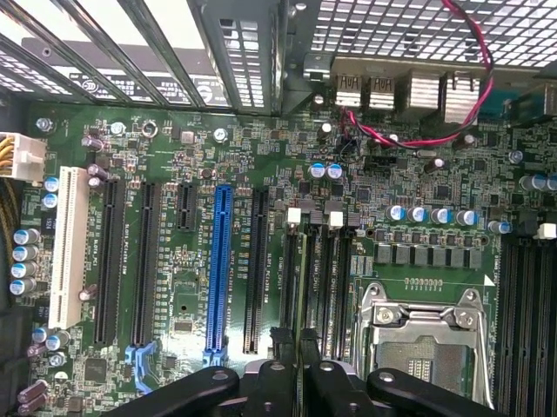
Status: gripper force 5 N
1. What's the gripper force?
The gripper force is 5 N.
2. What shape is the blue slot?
The blue slot is long, straight and narrow.
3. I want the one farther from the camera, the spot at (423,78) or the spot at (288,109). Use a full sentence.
When the spot at (423,78) and the spot at (288,109) are compared by camera distance, the farther is the spot at (288,109).
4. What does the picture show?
It shows the inside of a computer case with a green motherboard, seen from above a black gripper.
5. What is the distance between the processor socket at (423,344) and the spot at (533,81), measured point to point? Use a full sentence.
Measured point to point, the processor socket at (423,344) and the spot at (533,81) are 0.149 m apart.
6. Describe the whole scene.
A green motherboard full of slots, chips and capacitors sits inside a metal computer case. Black gripper fingers reach in from the bottom edge, near the memory slots and a metal-framed processor socket. A red and black wire pair runs across the top right, near a perforated metal panel.
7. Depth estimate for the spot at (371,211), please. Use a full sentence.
Relative to the camera, the spot at (371,211) sits at a depth of 0.195 m.
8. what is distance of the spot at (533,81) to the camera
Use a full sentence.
From the lens, the spot at (533,81) is about 0.170 m away.
